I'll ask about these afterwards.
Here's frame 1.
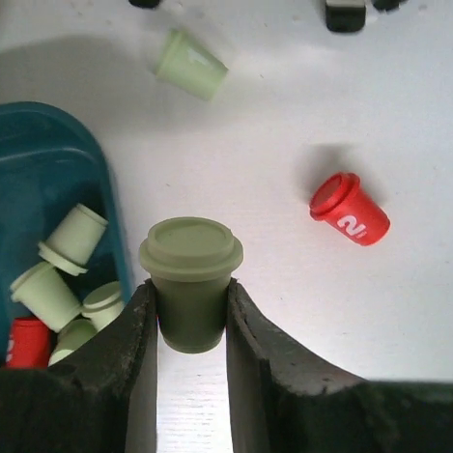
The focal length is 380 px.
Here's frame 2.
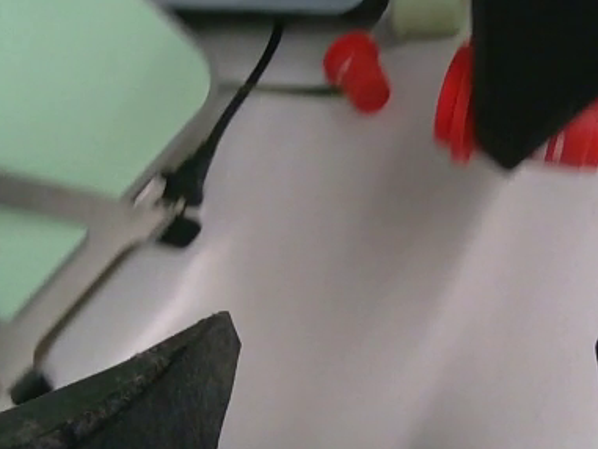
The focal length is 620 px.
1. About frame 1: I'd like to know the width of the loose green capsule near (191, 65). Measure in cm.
2.8
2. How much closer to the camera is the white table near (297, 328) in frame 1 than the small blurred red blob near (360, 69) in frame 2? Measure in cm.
10.1
